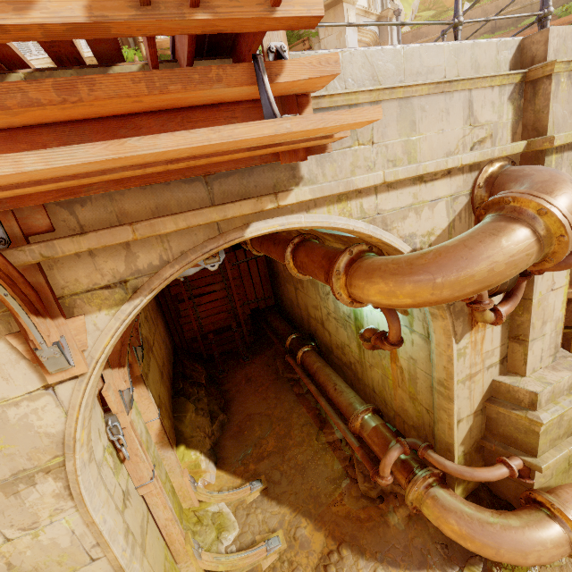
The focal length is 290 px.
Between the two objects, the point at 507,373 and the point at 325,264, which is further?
the point at 507,373

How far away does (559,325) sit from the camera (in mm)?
3879

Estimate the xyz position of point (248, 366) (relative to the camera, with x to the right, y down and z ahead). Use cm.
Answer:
(-129, 276, 974)

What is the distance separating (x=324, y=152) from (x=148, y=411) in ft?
15.4

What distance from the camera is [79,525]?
95.8 inches

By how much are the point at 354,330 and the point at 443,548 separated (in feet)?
11.6

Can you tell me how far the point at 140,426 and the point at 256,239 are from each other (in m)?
4.17

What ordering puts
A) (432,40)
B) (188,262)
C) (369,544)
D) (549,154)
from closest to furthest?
(188,262), (549,154), (369,544), (432,40)

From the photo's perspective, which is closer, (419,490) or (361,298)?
(361,298)

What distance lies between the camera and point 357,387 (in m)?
6.64

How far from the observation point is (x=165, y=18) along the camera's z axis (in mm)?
1228

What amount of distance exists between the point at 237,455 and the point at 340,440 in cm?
243

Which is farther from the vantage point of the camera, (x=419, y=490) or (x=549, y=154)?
(x=419, y=490)

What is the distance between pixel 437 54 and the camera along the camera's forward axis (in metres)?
2.64

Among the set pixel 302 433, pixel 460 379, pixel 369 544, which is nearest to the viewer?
pixel 460 379

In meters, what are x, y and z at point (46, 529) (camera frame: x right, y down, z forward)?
(-1.96, 2.00, 2.35)

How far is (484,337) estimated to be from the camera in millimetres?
3711

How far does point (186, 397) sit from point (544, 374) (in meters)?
7.35

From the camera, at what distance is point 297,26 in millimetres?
1488

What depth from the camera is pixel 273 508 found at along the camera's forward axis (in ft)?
18.0

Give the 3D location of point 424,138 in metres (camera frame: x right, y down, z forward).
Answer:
(1.31, -1.38, 2.69)

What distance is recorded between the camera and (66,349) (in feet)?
6.63

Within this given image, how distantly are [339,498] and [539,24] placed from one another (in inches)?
288
